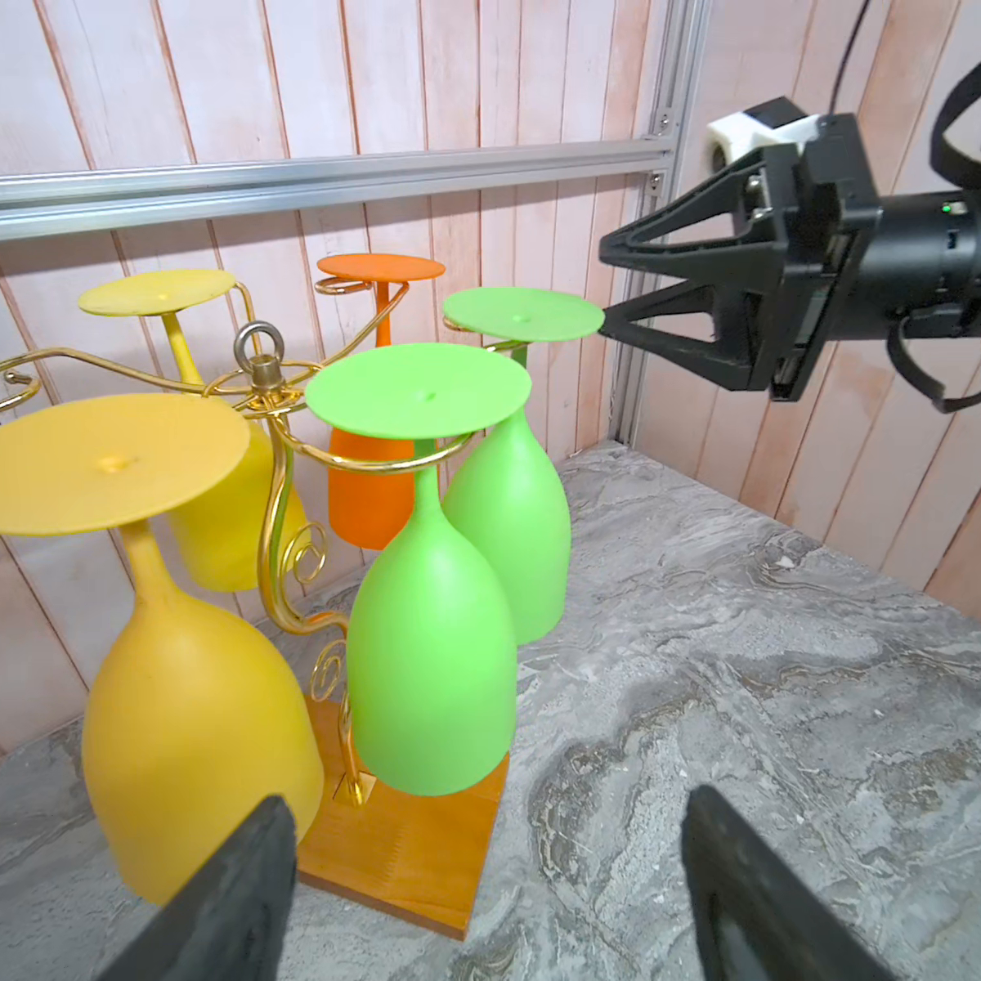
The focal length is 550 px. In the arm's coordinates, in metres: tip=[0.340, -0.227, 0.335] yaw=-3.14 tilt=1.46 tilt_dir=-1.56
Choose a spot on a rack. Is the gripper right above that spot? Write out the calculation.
Rack: pixel (405, 850)
Where the gripper would land: below the picture
Error right in the picture ≈ -0.063 m
Error up in the picture ≈ 0.140 m
Picture right, in the arm's axes = (cos(yaw), sin(yaw)) = (cos(-3.14), sin(-3.14)) = (-1.000, -0.002)
Picture up, in the arm's axes = (-sin(yaw), cos(yaw)) = (0.002, -1.000)
Move = error right · picture right + error up · picture up = -0.063 · (-1.000, -0.002) + 0.140 · (0.002, -1.000) = (0.063, -0.140) m
New position = tip + move = (0.340, -0.227) + (0.063, -0.140) = (0.403, -0.367) m
Length of the move = √(0.063² + (-0.140)²) = 0.154 m
Lined up (within 0.02 m)? 0.154 ≥ 0.02, so no
